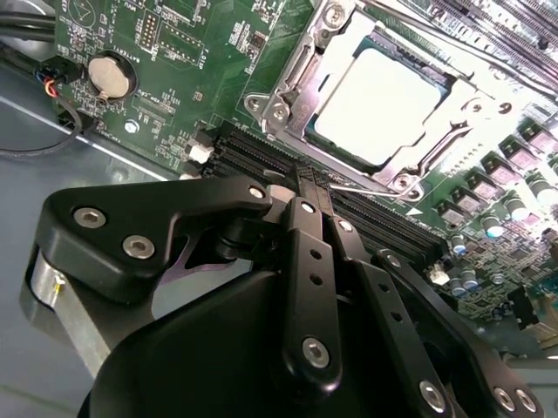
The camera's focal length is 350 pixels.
How much is the distance from the socket at column 288, row 83 to the green board at column 174, row 52? Round it.
0.05 metres
If I'm looking through this camera, how far away is the point at column 499, row 391? Round it.
0.08 metres
Seen from the camera, which is farther off, the point at column 102, row 212 or the green board at column 174, row 52?
the green board at column 174, row 52
Distance from the point at column 532, row 89 to the point at column 67, row 41? Round it.
0.20 metres
The socket at column 288, row 83 nearer to the lens than the point at column 390, row 231?
yes
